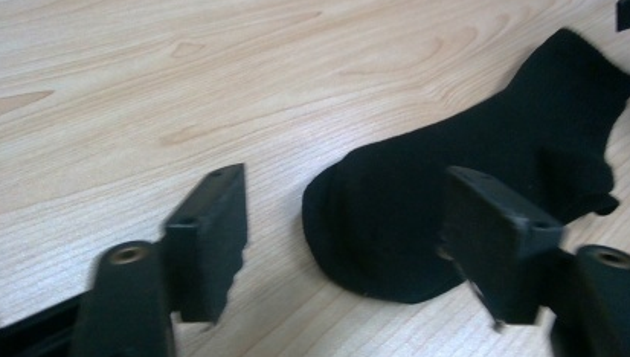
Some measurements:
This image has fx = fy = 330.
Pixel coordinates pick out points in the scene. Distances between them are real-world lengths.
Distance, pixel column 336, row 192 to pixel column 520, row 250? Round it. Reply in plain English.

In the real scene, pixel column 336, row 192 and pixel column 520, row 250 are separated by 3 inches, point to point.

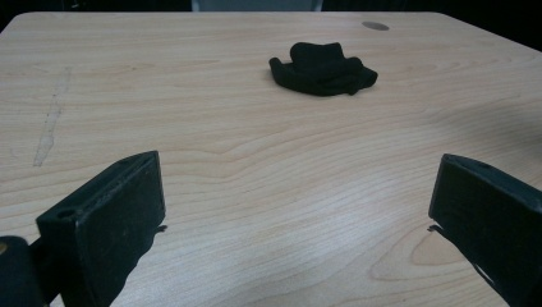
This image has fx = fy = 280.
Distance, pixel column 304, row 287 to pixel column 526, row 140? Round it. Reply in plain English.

In the real scene, pixel column 304, row 287 and pixel column 526, row 140 are separated by 11 inches, point to point.

